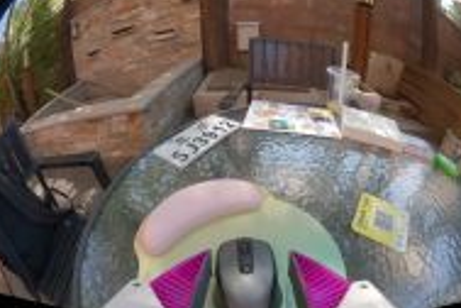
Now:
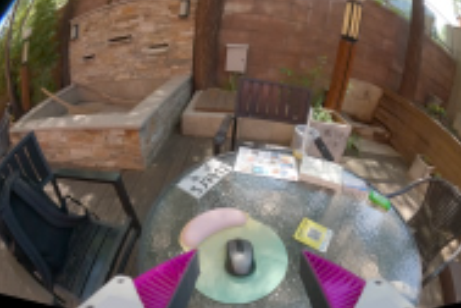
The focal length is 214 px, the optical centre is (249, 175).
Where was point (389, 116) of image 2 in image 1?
[413, 90]
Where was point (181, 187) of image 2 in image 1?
[159, 153]
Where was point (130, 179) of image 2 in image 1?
hidden
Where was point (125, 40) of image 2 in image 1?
[129, 30]
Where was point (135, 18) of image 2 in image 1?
[136, 7]
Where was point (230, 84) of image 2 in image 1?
[245, 63]
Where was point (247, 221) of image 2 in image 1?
[264, 201]
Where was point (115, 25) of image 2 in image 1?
[117, 18]
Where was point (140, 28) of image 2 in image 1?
[142, 16]
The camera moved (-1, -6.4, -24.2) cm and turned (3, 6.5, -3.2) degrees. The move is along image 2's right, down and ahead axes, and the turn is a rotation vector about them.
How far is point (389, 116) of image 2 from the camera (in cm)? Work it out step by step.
Match in image 1: (413, 90)
Lens distortion: too large to triangulate
Depth ≈ 299.9 cm
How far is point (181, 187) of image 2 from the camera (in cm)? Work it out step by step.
Match in image 1: (159, 153)
Lens distortion: too large to triangulate
Depth ≈ 58.9 cm
